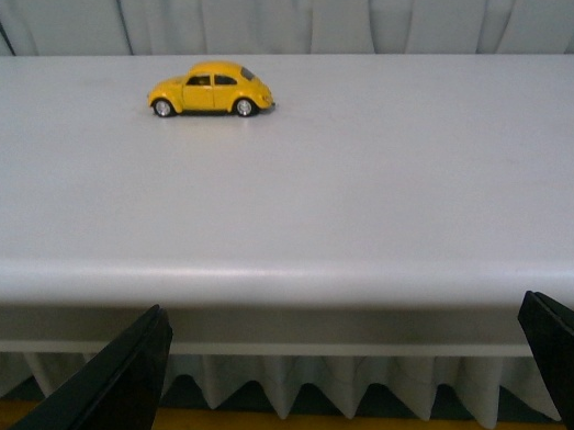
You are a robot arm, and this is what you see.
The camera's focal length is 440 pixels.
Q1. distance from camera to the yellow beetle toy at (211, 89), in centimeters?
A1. ~41.7cm

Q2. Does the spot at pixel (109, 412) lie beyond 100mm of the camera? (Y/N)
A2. N

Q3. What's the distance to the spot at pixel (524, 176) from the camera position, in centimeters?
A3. ~33.5cm

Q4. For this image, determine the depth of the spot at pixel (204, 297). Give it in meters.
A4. ~0.235m

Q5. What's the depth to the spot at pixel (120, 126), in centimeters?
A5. ~42.2cm

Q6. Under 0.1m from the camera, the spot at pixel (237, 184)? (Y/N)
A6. N

